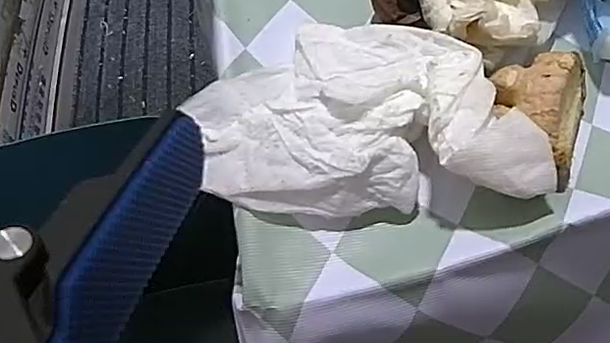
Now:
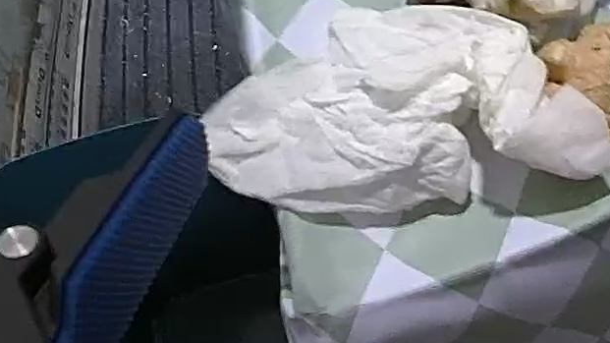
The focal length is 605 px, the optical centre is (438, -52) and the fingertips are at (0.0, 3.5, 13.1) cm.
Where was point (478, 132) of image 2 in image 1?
[427, 147]
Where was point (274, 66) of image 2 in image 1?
[240, 73]
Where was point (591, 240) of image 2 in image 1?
[530, 257]
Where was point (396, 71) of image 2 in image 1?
[354, 85]
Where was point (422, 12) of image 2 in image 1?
[384, 31]
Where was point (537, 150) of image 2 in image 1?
[481, 168]
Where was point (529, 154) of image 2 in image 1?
[474, 171]
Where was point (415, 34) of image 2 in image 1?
[374, 52]
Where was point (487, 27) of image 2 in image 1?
[443, 49]
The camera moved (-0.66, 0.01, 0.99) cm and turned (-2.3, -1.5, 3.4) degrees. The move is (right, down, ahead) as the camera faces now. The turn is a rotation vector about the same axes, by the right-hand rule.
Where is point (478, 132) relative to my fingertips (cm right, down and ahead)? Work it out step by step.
In image 1: (427, 147)
Lens distortion: too large to triangulate
Depth by eye ≈ 17.2 cm
Right of the camera ≈ 1.2 cm
Down from the camera ≈ 5.4 cm
Offset = (right, down, depth) - fingertips = (1.2, 5.4, 17.2) - (0.0, 3.5, 13.1) = (1.2, 1.9, 4.1) cm
If I closed now, would that point be between the fingertips? no
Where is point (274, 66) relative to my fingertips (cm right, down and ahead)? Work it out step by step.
In image 1: (240, 73)
Lens distortion: too large to triangulate
Depth by eye ≈ 17.9 cm
Right of the camera ≈ -5.1 cm
Down from the camera ≈ 3.6 cm
Offset = (right, down, depth) - fingertips = (-5.1, 3.6, 17.9) - (0.0, 3.5, 13.1) = (-5.1, 0.1, 4.8) cm
If I closed now, would that point be between the fingertips? no
